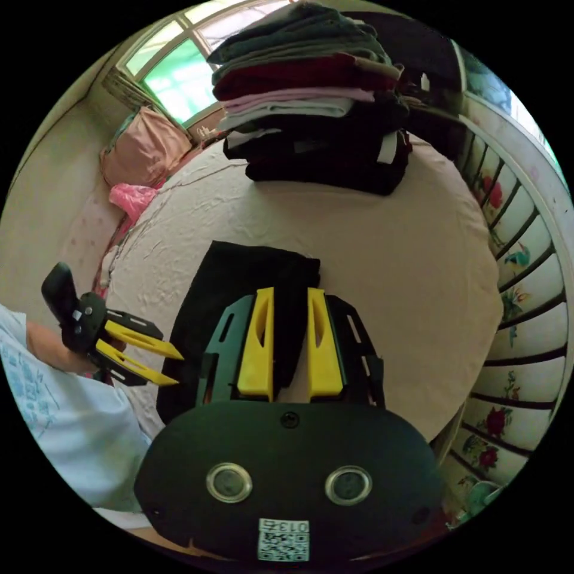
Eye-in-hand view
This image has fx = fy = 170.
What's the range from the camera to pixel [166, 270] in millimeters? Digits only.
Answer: 320
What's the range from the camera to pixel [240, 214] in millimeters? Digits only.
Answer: 296
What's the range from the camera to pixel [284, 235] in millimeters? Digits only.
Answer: 244
